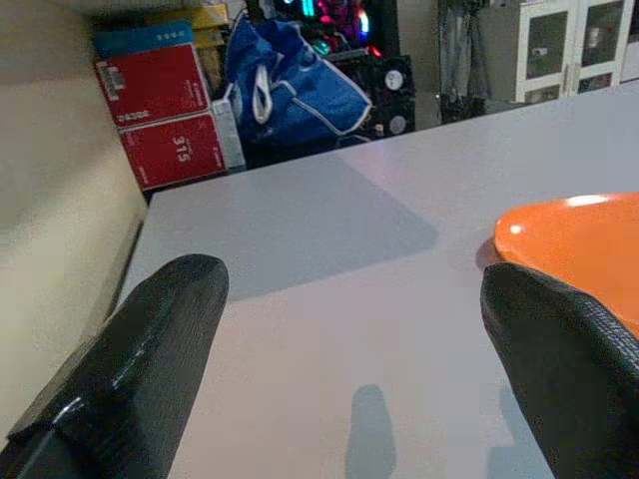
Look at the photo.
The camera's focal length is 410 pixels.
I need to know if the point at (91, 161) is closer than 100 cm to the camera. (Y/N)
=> Y
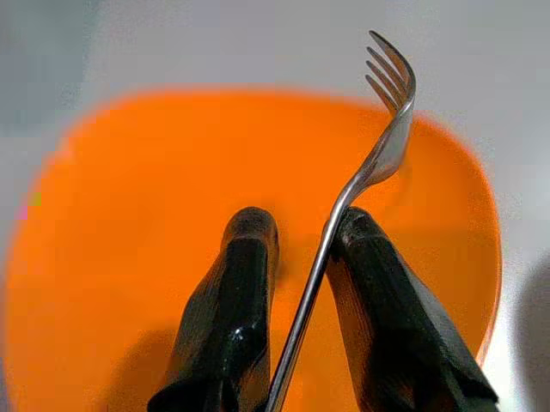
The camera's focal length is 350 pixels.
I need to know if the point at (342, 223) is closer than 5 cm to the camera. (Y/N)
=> N
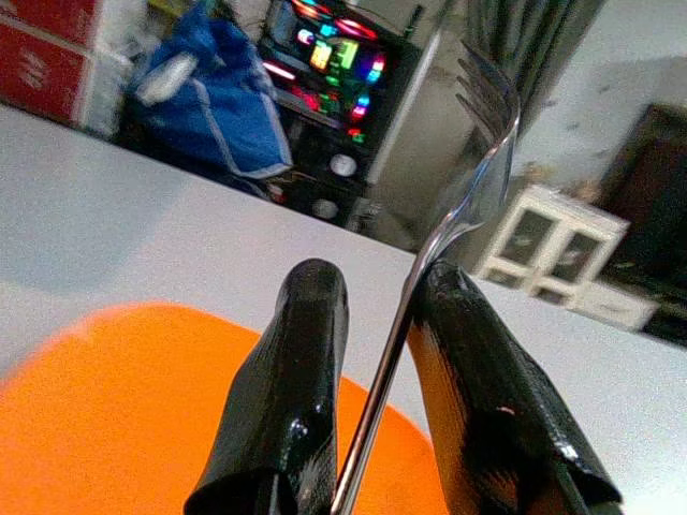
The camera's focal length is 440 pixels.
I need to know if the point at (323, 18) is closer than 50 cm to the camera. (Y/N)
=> N
